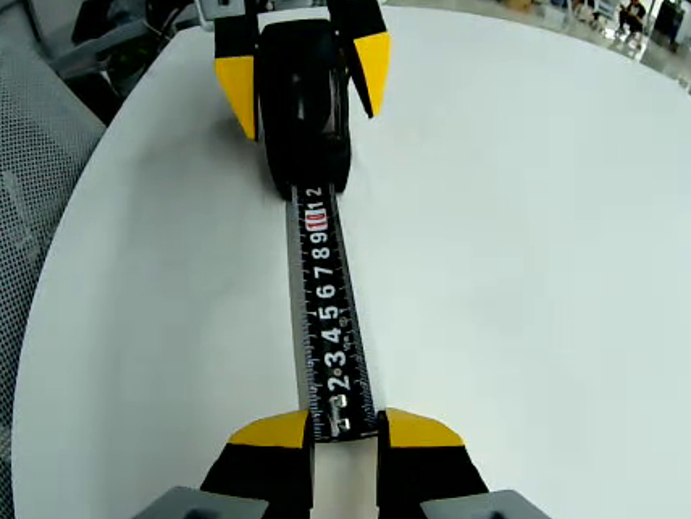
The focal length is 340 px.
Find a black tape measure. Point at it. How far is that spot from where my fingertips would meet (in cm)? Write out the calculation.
Where the fingertips would meet: at (356, 399), depth ≈ 12.5 cm
Black tape measure: at (339, 401), depth ≈ 11.8 cm
Ahead = object depth − fingertip depth = 11.8 − 12.5 = -0.7 cm
Right of the fingertips ≈ -0.7 cm
Down from the fingertips ≈ -0.3 cm
Distance = √(ahead² + right² + down²) = √((-0.7)² + (-0.7)² + (-0.3)²) = 1.0 cm
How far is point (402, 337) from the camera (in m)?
0.147
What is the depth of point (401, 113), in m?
0.242
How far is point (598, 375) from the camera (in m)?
0.132
